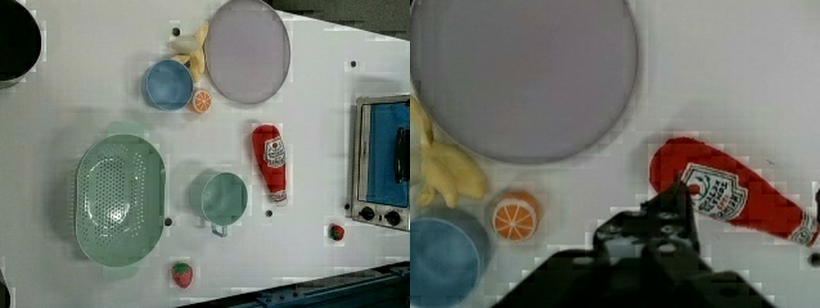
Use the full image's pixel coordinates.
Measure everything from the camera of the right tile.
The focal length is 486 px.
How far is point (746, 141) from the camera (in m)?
0.527
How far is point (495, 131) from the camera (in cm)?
51.4
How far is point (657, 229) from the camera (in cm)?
12.2
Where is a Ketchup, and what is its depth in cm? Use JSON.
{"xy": [730, 193], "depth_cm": 50.8}
